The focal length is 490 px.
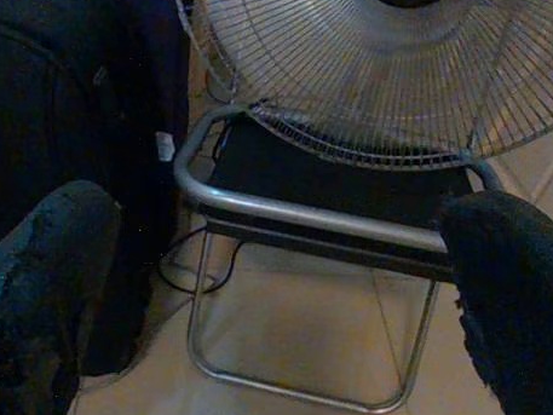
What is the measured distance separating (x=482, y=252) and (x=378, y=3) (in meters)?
0.386

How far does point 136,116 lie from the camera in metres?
0.609

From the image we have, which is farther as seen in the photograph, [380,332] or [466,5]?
[380,332]

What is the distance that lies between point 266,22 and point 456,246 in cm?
40.6

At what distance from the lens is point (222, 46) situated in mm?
481

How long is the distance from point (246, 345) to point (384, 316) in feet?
0.885

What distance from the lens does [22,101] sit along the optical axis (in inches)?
17.17

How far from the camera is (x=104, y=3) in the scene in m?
0.524

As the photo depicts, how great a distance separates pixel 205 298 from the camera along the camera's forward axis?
92.3 centimetres

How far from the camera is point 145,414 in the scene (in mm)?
757

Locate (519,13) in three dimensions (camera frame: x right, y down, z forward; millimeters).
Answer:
(206, -164, 417)

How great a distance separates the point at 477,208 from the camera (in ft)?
0.295

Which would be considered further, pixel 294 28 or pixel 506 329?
pixel 294 28

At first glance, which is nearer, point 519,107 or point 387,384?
point 519,107

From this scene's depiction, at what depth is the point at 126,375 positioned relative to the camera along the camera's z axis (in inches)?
31.34

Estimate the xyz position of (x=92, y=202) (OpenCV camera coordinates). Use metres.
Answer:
(-0.033, -0.001, 0.087)

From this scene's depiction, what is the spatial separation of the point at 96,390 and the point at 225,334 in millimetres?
226

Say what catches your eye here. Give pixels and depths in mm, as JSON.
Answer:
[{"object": "floor fan", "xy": [403, 19], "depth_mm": 429}]
